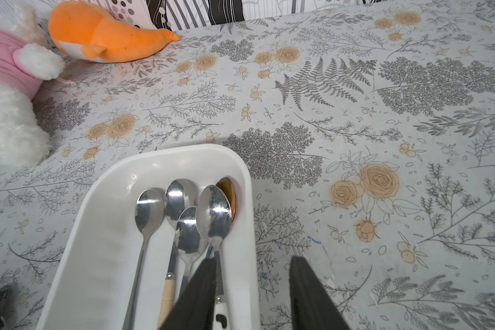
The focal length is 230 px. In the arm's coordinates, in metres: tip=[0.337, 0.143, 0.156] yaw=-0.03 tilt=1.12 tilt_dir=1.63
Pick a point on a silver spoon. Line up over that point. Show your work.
Silver spoon: at (191, 246)
Where the gripper would land: (280, 299)
Error right in the image ≈ -0.081 m
Error up in the image ≈ 0.040 m
Image right, in the arm's axes = (cos(yaw), sin(yaw)) = (cos(-0.03), sin(-0.03)) = (1.000, -0.030)
Image up, in the arm's axes = (-sin(yaw), cos(yaw)) = (0.030, 1.000)
Move = error right * image right + error up * image up = -0.081 * (1.000, -0.030) + 0.040 * (0.030, 1.000) = (-0.080, 0.042) m
New position = tip + move = (0.337, 0.143) + (-0.080, 0.042) = (0.257, 0.185) m
Length of the move = sqrt((-0.080)^2 + 0.042^2) = 0.090 m
Lined up before the move (within 0.02 m)? 0.090 >= 0.02, so no
